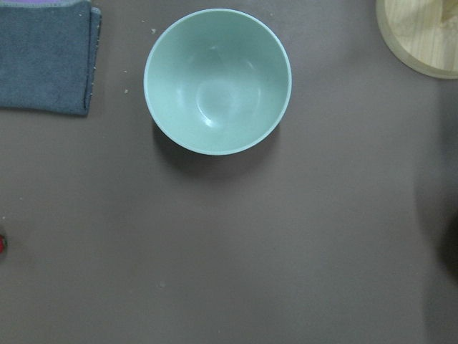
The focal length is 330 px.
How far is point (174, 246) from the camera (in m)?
0.352
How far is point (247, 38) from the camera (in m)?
0.322
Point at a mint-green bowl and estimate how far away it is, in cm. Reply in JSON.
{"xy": [217, 82], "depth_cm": 35.0}
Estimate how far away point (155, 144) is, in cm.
35.8
